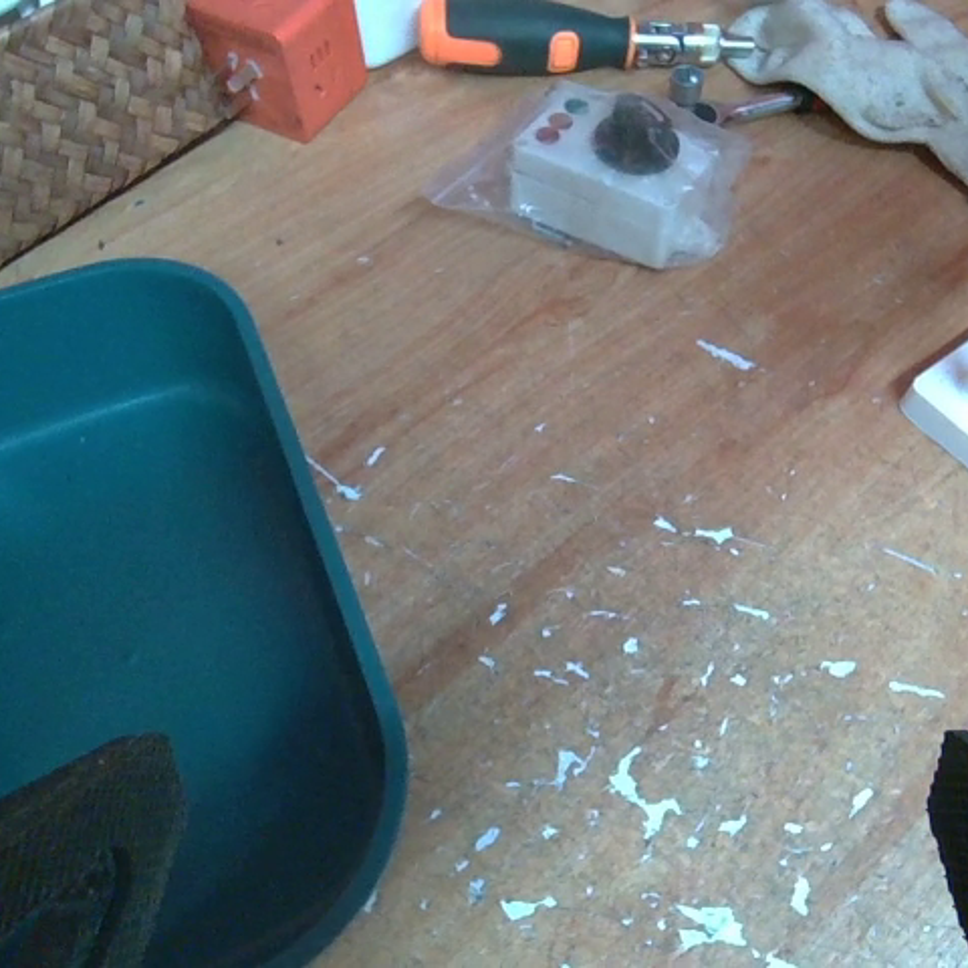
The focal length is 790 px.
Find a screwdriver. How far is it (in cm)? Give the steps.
Location: (474, 35)
Edges: (420, 37), (735, 37)
Span in the image = 735 - 420 = 315 px
Physical span: about 17.7 cm
Distance = focal length * physical span / span in the image = 790 * 17.7 / 315 = 44.4 cm
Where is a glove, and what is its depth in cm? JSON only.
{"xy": [930, 89], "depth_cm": 42.0}
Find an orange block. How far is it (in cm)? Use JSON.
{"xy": [303, 49], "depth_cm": 37.9}
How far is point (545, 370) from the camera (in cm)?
34.3
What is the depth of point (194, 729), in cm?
26.4
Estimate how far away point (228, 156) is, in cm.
40.7
